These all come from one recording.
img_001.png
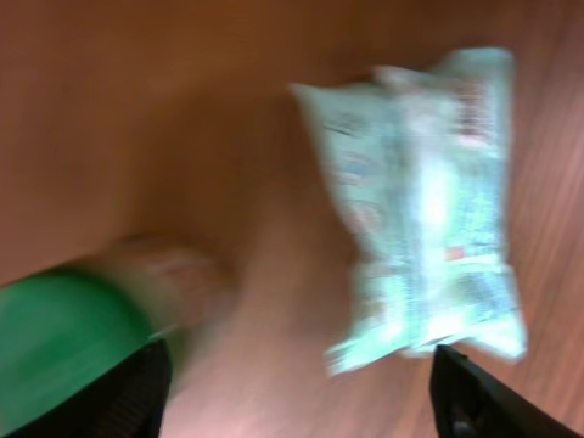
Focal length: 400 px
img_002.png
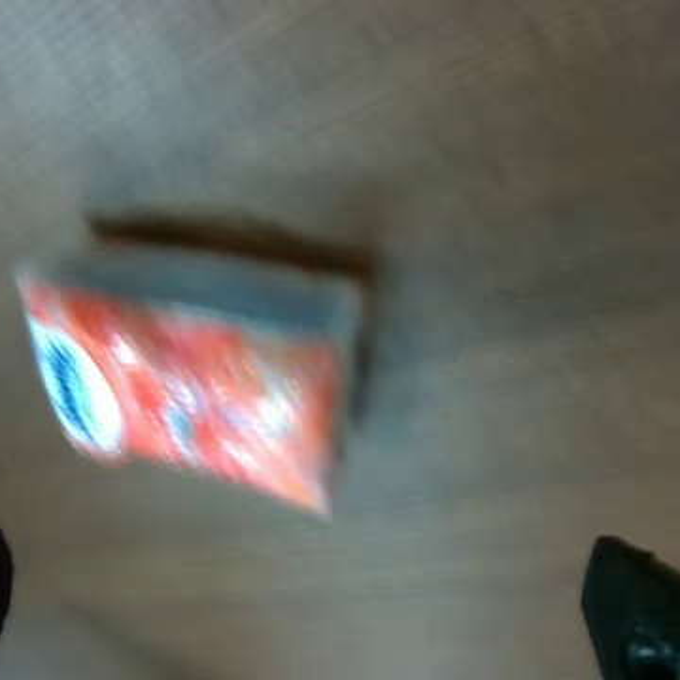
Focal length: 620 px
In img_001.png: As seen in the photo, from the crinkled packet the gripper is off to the left.
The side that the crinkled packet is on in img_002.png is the left.
